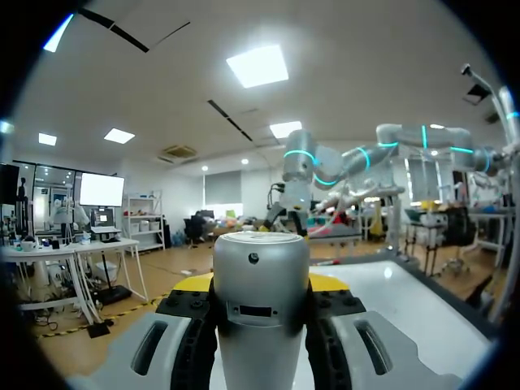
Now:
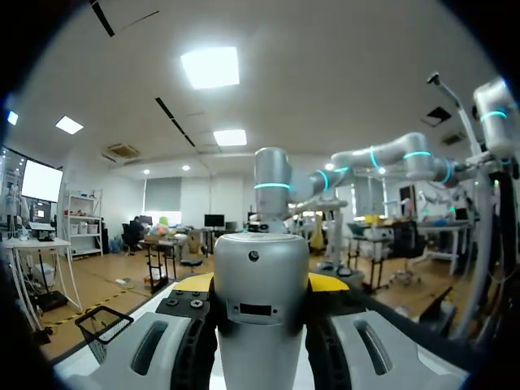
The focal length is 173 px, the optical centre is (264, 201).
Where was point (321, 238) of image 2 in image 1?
[380, 224]
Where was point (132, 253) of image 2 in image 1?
[194, 246]
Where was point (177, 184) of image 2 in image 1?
[237, 177]
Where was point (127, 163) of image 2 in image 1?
[185, 163]
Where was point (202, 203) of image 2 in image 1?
[263, 194]
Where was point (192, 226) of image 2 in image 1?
[254, 217]
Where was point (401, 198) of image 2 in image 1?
[454, 182]
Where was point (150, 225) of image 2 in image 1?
[212, 218]
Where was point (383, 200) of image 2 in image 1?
[438, 184]
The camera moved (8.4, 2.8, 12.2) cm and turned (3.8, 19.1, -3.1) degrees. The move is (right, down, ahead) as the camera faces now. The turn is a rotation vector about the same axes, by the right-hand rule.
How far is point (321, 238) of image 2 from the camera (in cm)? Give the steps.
Same point in image 1: (380, 224)
Lens distortion: too large to triangulate
Depth by eye ≈ 405.1 cm
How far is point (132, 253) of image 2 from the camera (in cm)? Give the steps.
Same point in image 1: (194, 246)
Lens distortion: too large to triangulate
Depth by eye ≈ 363.5 cm
